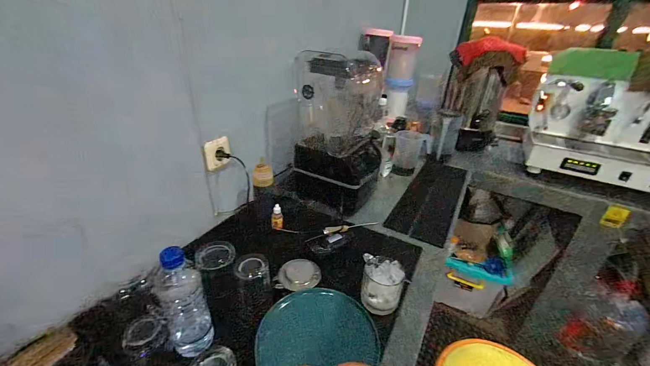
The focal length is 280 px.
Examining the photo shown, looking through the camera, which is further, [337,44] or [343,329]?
[337,44]

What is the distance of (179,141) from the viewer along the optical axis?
2.377 feet

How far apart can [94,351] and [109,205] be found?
29.5 cm

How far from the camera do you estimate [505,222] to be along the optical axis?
175.3 cm

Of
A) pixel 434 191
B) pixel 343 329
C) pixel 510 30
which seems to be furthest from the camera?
pixel 510 30

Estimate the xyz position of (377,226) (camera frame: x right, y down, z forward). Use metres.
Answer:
(0.165, 0.136, 0.893)

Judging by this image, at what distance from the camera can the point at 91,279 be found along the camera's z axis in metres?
0.611

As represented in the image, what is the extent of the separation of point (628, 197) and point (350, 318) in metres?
1.324

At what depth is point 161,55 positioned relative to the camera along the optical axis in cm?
61.7

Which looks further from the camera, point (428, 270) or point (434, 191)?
point (434, 191)

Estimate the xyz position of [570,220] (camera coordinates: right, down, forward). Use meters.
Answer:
(1.155, 0.174, 1.327)

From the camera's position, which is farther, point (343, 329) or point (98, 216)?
point (98, 216)

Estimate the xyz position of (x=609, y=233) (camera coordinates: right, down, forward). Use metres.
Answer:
(1.204, 0.214, 1.195)

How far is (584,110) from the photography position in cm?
124.5

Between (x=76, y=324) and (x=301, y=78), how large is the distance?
2.662ft

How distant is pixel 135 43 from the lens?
1.903ft

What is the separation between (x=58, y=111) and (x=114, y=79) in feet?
0.383

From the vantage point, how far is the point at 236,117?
89.5cm

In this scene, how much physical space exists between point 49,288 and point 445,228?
0.984 m

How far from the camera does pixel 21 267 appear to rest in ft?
1.650

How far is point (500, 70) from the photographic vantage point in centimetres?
130.3

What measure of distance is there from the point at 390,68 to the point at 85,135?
1216mm

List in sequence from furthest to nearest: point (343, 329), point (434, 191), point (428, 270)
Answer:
point (434, 191), point (428, 270), point (343, 329)
